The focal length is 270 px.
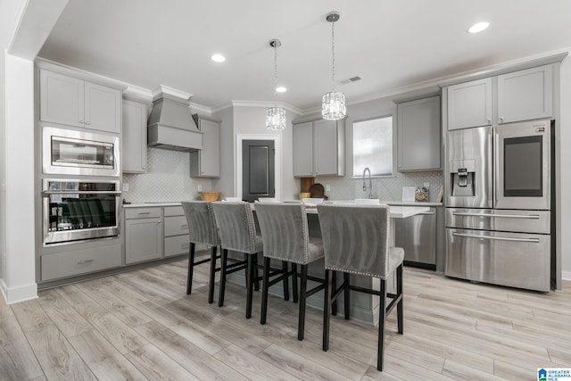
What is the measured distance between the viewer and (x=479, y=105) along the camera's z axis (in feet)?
10.4

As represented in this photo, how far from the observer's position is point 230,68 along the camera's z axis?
3551mm

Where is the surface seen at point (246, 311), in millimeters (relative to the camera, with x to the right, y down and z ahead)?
(-323, 1011, 2256)

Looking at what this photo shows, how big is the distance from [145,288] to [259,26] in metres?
3.01

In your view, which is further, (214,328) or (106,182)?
(106,182)

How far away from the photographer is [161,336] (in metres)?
1.98

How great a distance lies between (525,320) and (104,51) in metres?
4.87

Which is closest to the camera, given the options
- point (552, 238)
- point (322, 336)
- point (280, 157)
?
point (322, 336)

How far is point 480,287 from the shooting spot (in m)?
2.99

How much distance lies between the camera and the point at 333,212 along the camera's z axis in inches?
69.0

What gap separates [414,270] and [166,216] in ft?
11.8

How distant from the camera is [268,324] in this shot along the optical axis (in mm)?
2164

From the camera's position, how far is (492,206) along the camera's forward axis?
9.85 ft

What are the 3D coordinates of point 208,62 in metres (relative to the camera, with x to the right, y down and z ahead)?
(-0.97, -1.61, 3.41)

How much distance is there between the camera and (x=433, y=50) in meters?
3.11

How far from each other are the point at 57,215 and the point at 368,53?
3961 millimetres

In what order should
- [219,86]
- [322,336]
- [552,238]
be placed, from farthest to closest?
[219,86], [552,238], [322,336]

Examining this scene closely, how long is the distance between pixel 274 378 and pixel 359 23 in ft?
9.75

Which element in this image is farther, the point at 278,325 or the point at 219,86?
the point at 219,86

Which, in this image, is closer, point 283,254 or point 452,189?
point 283,254

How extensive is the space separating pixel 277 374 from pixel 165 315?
1.25 m

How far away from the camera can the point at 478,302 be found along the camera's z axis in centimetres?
257

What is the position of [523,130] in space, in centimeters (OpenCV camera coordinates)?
(252, -63, 287)
